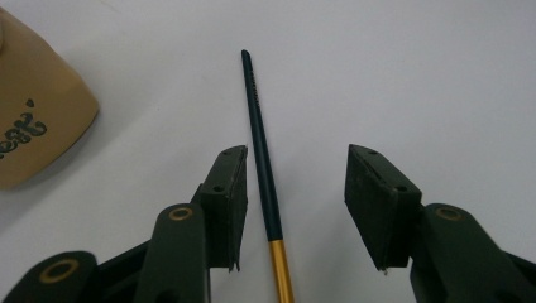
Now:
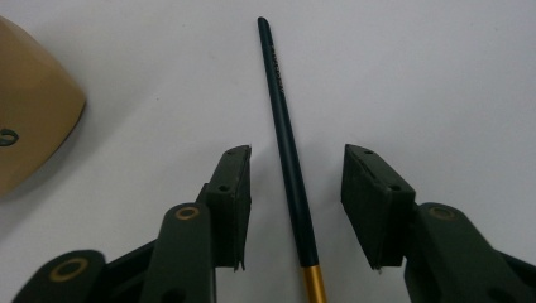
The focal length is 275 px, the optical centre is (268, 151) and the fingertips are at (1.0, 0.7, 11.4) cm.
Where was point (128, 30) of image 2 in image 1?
[138, 57]
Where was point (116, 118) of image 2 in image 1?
[123, 123]
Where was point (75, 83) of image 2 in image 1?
[92, 95]
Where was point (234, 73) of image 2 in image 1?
[221, 91]
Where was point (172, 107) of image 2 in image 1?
[170, 116]
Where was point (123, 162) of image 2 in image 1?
[126, 159]
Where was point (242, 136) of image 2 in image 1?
[228, 140]
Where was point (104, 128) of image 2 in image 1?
[112, 130]
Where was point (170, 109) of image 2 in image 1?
[168, 117]
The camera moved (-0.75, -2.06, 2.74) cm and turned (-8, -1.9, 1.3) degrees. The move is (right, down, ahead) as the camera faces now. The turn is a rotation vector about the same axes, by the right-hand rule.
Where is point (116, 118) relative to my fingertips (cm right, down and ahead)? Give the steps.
Same point in image 1: (123, 123)
Lens distortion: small
With the camera's turn undone = (123, 123) rotated by (8, 1.9, -1.3) degrees = (130, 87)
Parallax in y = 87 - 118 = -31 px
Pixels from centre = 87 - 151 = -64 px
Depth = (focal length * move down - pixels from centre * move ahead) / parallax = (275 * (-2.06) - (-64) * 2.74) / (-31) = (-566.5 - (-175.36)) / (-31) = -391.14 / (-31) = 12.6 cm
Right of the camera = (x - centre x) * depth / focal length = (116 - 268) * 12.6 / 275 = -7.0 cm
Down from the camera = (y - centre y) * depth / focal length = (118 - 151) * 12.6 / 275 = -1.5 cm
Offset = (right, down, depth) - fingertips = (-7.0, -1.5, 12.6) - (1.0, 0.7, 11.4) = (-8.0, -2.2, 1.2) cm
Between the fingers? no
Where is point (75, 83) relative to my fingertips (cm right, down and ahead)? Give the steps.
Same point in image 1: (92, 95)
Lens distortion: small
With the camera's turn undone = (92, 95) rotated by (8, 1.9, -1.3) degrees = (97, 59)
Parallax in y = 59 - 83 = -24 px
Pixels from centre = 59 - 151 = -92 px
Depth = (focal length * move down - pixels from centre * move ahead) / parallax = (275 * (-2.06) - (-92) * 2.74) / (-24) = (-566.5 - (-252.08)) / (-24) = -314.42 / (-24) = 13.1 cm
Right of the camera = (x - centre x) * depth / focal length = (75 - 268) * 13.1 / 275 = -9.2 cm
Down from the camera = (y - centre y) * depth / focal length = (83 - 151) * 13.1 / 275 = -3.2 cm
Offset = (right, down, depth) - fingertips = (-9.2, -3.2, 13.1) - (1.0, 0.7, 11.4) = (-10.2, -3.9, 1.7) cm
Between the fingers? no
